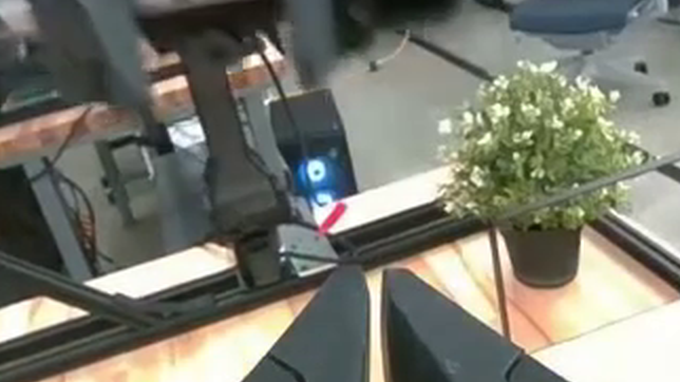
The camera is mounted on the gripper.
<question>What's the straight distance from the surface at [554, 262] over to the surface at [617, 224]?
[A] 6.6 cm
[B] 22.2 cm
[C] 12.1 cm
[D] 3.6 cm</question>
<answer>C</answer>
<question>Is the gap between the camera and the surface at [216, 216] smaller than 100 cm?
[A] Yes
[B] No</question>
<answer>A</answer>
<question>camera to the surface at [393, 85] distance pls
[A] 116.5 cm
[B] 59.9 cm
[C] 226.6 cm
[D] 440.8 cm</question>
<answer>D</answer>
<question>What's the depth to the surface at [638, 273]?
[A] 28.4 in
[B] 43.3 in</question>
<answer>A</answer>
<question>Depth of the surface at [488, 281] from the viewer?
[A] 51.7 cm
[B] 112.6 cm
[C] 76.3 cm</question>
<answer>C</answer>
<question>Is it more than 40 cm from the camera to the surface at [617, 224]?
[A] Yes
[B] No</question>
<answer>A</answer>
